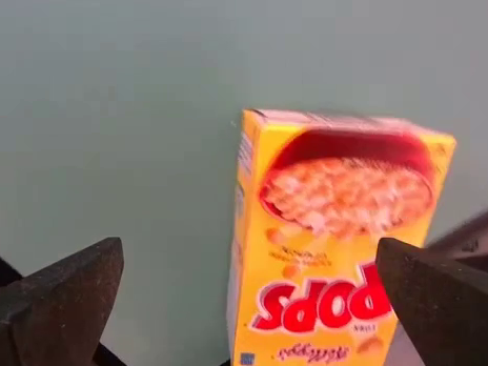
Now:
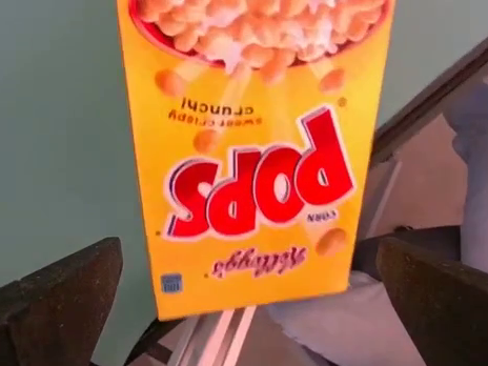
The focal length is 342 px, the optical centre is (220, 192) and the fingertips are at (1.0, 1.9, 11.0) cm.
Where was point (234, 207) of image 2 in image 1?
[301, 315]
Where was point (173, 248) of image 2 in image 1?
[253, 336]
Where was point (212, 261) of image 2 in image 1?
[279, 348]
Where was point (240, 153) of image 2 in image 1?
[312, 281]
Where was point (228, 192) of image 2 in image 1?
[299, 304]
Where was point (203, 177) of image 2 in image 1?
[284, 293]
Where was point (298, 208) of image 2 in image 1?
[347, 321]
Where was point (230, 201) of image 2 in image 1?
[300, 310]
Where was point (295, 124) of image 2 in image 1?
[354, 268]
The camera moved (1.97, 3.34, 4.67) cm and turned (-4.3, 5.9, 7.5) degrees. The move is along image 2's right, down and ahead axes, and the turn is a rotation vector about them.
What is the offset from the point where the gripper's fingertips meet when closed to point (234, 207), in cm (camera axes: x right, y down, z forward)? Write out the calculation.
Same point in image 1: (301, 315)
Lens distortion: small
With the camera's turn undone = (301, 315) rotated by (4.3, -5.9, -7.5) degrees = (276, 276)
Parallax in y = 276 − 207 = 69 px
Pixels from centre = 276 − 192 = 84 px
Depth = (focal length × move down − pixels from centre × move ahead) / parallax = (342 × 3.34 − 84 × 4.67) / 69 = (1142.28 − 392.28) / 69 = 750 / 69 = 10.9 cm
Right of the camera = (x − centre x) × depth / focal length = (234 − 220) × 10.9 / 342 = 0.4 cm
Down from the camera = (y − centre y) × depth / focal length = (207 − 192) × 10.9 / 342 = 0.5 cm
From the fingertips = (right, down, depth) − fingertips = (0.4, 0.5, 10.9) − (1.0, 1.9, 11.0) = (-0.6, -1.4, -0.1) cm
Would the fingertips close on that exact spot? maybe
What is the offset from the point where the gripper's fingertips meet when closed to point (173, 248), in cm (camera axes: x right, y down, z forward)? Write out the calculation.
Same point in image 1: (253, 336)
Lens distortion: small
With the camera's turn undone = (253, 336) rotated by (4.3, -5.9, -7.5) degrees = (234, 303)
Parallax in x = 234 − 173 = 61 px
Pixels from centre = 234 − 220 = 14 px
Depth = (focal length × move right − pixels from centre × move ahead) / parallax = (342 × 1.97 − 14 × 4.67) / 61 = (673.74 − 65.38) / 61 = 608.36 / 61 = 10.0 cm
Right of the camera = (x − centre x) × depth / focal length = (173 − 220) × 10.0 / 342 = -1.4 cm
Down from the camera = (y − centre y) × depth / focal length = (248 − 192) × 10.0 / 342 = 1.6 cm
From the fingertips = (right, down, depth) − fingertips = (-1.4, 1.6, 10.0) − (1.0, 1.9, 11.0) = (-2.4, -0.3, -1.0) cm
Would the fingertips close on that exact spot? maybe
